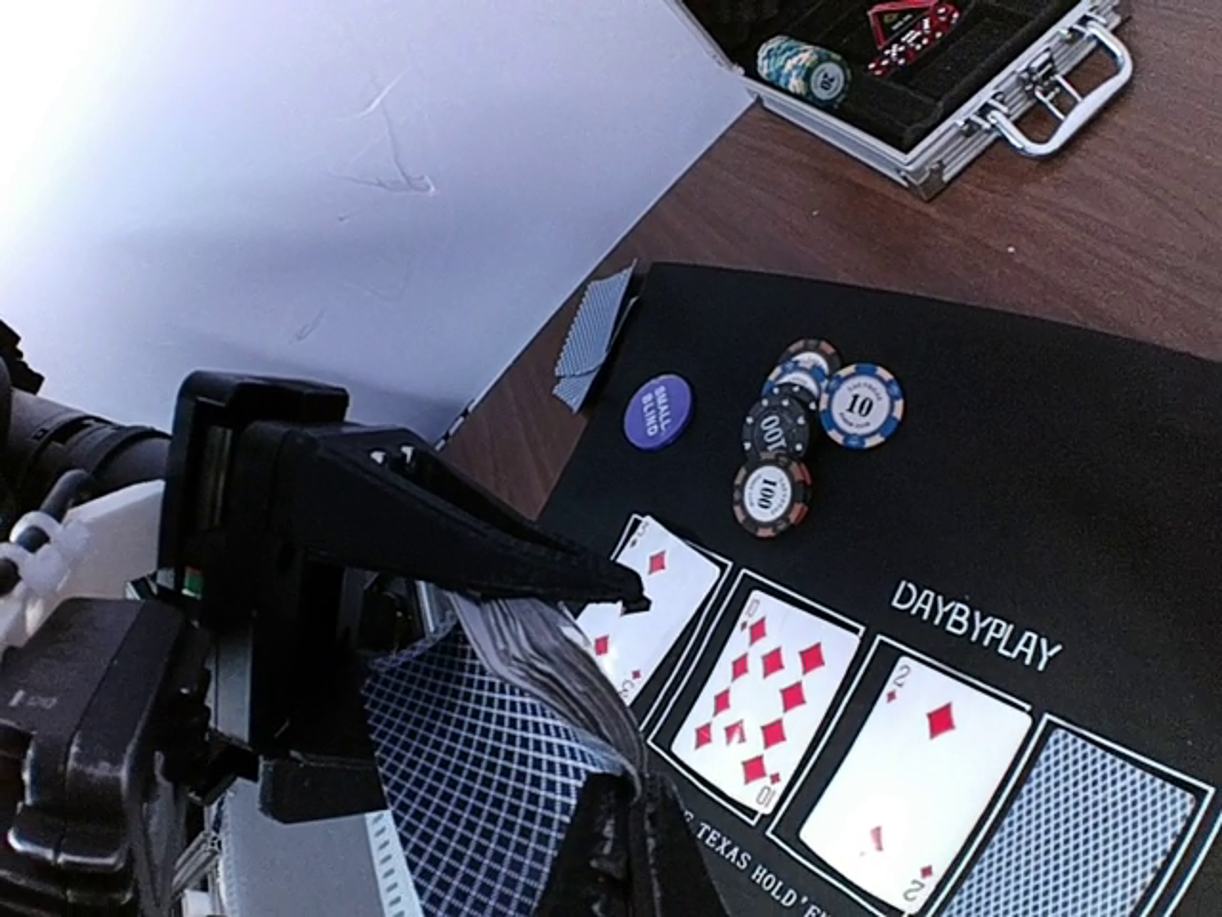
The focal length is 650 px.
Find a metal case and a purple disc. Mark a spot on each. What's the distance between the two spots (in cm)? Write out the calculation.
Metal case: at (1033, 81), depth ≈ 25.9 cm
Purple disc: at (659, 409), depth ≈ 37.1 cm
Gap in the image plane ≈ 26.5 cm
Depth gap = 37.1 - 25.9 = 11.2 cm
Straight-line distance = sqrt(gap in the image plane^2 + depth gap^2) = sqrt(26.5^2 + 11.2^2) = 28.8 cm
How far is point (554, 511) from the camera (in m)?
0.398
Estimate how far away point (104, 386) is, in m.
0.463
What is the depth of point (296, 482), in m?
0.109
